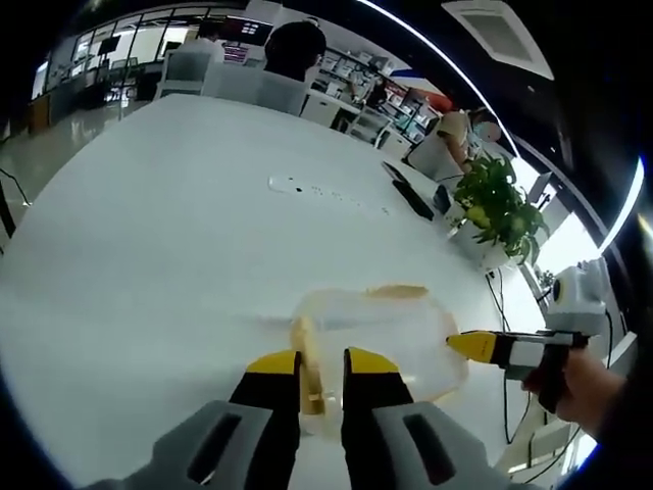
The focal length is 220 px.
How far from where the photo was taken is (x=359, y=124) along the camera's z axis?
2599 millimetres

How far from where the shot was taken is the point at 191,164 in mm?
275

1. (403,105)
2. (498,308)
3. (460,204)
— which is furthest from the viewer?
(403,105)

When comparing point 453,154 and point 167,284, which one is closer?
point 167,284

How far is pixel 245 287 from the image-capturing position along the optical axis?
0.650 ft

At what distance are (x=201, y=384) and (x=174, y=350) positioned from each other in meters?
0.034

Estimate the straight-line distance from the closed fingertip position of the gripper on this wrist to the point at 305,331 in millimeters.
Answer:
10

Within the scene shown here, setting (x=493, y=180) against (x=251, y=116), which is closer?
(x=493, y=180)

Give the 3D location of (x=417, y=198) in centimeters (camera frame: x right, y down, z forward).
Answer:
(30.2, -17.5, 63.2)

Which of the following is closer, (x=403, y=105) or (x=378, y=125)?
(x=378, y=125)

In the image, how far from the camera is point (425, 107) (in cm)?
327.5

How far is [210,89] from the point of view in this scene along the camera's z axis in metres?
0.605

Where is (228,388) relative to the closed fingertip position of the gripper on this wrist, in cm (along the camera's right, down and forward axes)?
(-7.1, 5.4, 0.6)

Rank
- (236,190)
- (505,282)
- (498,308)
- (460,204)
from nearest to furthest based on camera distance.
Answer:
(236,190), (498,308), (460,204), (505,282)

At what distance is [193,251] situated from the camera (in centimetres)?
19.3

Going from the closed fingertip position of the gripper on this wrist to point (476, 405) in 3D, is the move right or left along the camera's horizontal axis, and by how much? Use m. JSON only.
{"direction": "right", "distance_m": 0.248}

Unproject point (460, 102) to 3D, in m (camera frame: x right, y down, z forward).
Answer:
(3.760, -4.131, 3.920)

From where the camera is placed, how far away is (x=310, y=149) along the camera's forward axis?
51.5cm

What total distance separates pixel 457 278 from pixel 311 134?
59.4 centimetres

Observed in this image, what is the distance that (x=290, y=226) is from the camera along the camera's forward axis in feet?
0.934

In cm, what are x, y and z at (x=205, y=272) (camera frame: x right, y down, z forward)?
(-11.5, 1.8, 18.7)

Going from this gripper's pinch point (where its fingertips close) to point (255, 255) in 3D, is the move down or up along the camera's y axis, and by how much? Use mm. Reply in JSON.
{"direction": "up", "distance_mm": 48}

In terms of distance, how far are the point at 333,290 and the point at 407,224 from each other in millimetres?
314

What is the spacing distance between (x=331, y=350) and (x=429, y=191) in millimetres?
885

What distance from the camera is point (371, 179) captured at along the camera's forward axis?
56.6 cm

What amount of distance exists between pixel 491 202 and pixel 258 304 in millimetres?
628

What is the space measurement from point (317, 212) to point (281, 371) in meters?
0.277
